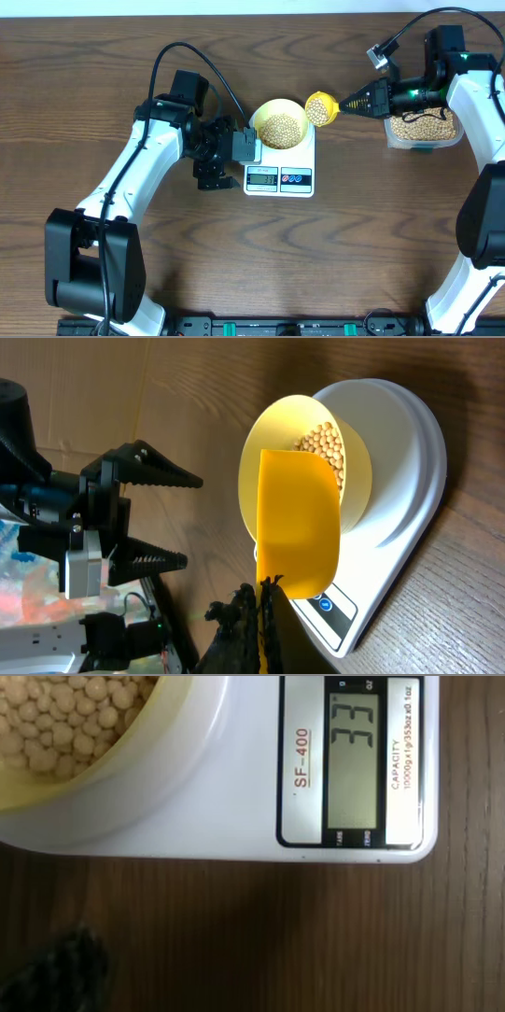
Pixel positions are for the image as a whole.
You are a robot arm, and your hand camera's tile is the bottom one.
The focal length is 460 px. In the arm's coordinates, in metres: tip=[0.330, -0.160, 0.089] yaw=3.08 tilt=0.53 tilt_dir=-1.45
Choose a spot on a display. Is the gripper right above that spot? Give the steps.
Display: at (355, 760)
Spot straight below the gripper: (340, 886)
Error right in the picture ~ 0.007 m
Error up in the picture ~ 0.051 m
Picture right, in the arm's axes = (cos(yaw), sin(yaw)) = (cos(3.08), sin(3.08)) = (-0.998, 0.062)
Picture up, in the arm's axes = (-sin(yaw), cos(yaw)) = (-0.062, -0.998)
Move = error right * picture right + error up * picture up = 0.007 * (-0.998, 0.062) + 0.051 * (-0.062, -0.998) = (-0.010, -0.050) m
Goal = tip + move = (0.330, -0.160) + (-0.010, -0.050) = (0.320, -0.210) m
Distance to move = sqrt((-0.010)**2 + (-0.050)**2) = 0.051 m
Lined up (within 0.02 m)? 0.051 >= 0.02, so no
